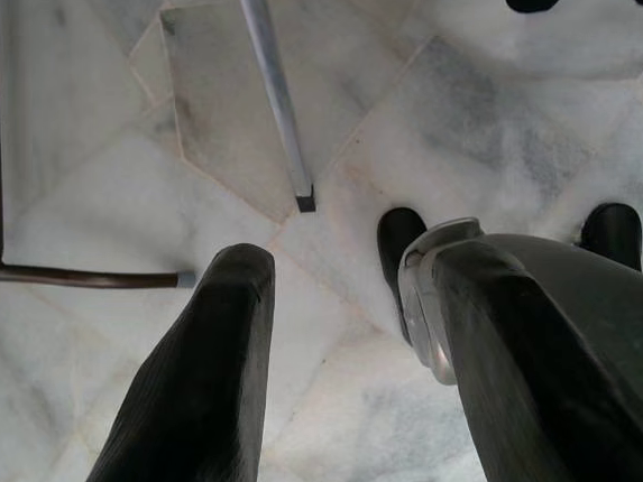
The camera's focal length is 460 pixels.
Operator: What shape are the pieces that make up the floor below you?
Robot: They are irregular, angular pieces with straight edges.
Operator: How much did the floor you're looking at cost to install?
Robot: I can't tell from a photo.
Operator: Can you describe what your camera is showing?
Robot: I'm looking down past two dark gripper fingers at a pale, marble-like floor, with metal legs on the left and what look like black shoes on the right.
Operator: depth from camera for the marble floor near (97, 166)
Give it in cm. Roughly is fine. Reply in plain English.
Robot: It's roughly 65 cm from the lens.
